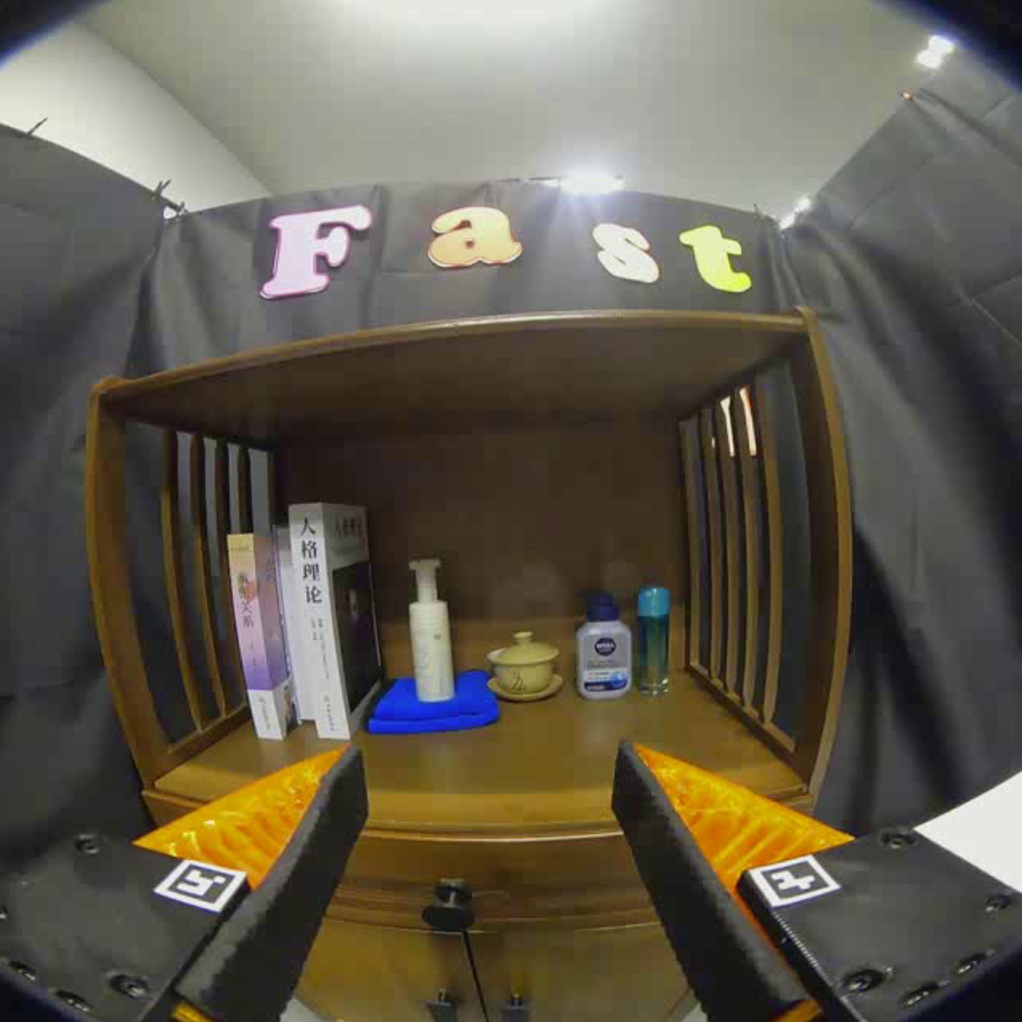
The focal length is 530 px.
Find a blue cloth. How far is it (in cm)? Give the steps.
Pixel: (401, 714)
Opposite edges: (374, 710), (497, 696)
Span in the image = √((497 - 374)² + (710 - 696)²) = 124 px
Physical span ≈ 12.7 cm
Distance from the camera = focal length × physical span / span in the image = 530 × 12.7 / 124 = 54.3 cm
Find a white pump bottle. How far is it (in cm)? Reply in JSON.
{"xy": [430, 610], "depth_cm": 55.6}
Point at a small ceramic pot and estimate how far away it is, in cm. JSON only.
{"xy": [523, 663], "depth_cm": 55.4}
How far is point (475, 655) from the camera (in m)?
0.66
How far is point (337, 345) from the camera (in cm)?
31.0
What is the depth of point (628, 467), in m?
0.64
